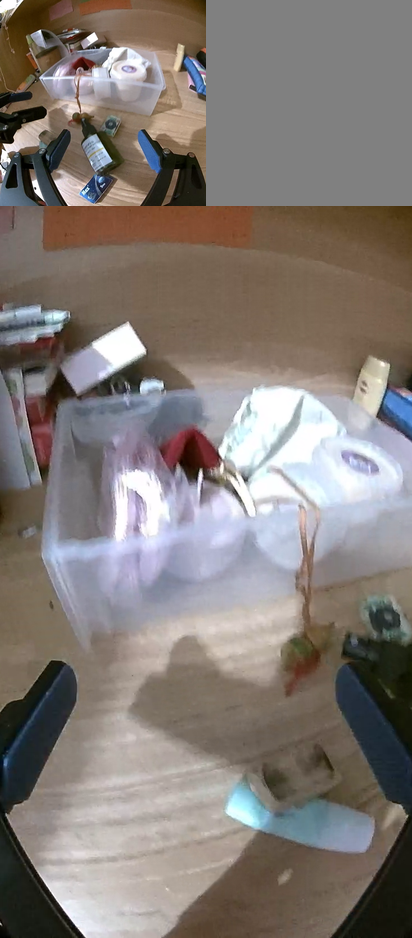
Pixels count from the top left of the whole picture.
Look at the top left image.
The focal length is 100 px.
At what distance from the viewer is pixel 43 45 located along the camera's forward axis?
240mm

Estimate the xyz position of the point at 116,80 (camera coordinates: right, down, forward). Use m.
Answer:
(0.020, -0.031, 0.135)

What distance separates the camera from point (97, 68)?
18.4cm

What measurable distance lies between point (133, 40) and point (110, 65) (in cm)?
18.7

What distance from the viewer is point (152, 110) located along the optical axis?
0.16 metres

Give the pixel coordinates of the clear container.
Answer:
(136,101)

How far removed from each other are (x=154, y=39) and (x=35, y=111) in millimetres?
394

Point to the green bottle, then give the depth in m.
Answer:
[100,148], 0.105 m

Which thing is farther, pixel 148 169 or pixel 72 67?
pixel 72 67

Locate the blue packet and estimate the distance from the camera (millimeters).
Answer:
[96,189], 93 millimeters

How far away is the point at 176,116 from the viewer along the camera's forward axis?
15.5cm

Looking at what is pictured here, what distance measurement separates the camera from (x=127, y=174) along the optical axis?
0.11 metres

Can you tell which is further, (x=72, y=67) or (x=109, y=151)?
(x=72, y=67)

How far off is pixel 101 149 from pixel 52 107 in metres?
0.18

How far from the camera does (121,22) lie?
0.26m

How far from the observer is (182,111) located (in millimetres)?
159

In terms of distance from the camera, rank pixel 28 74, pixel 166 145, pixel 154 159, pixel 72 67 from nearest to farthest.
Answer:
pixel 154 159 → pixel 166 145 → pixel 72 67 → pixel 28 74

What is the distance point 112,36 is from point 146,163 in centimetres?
40.1

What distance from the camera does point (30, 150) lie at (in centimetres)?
14.8

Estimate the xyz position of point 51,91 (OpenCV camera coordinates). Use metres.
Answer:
(-0.128, -0.029, 0.222)
